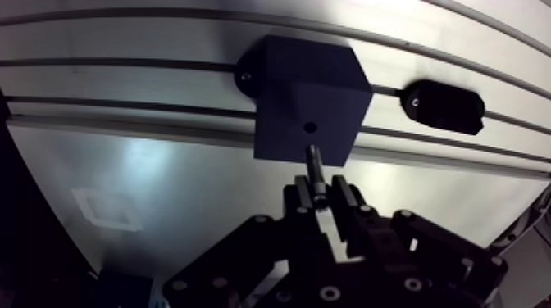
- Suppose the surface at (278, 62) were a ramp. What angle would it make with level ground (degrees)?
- 85°
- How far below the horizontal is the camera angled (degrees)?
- 48°
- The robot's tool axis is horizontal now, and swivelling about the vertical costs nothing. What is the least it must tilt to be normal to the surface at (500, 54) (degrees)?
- 90°
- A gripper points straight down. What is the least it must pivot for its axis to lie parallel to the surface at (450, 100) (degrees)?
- 25°
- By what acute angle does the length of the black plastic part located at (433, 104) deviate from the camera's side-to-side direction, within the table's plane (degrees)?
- 5°
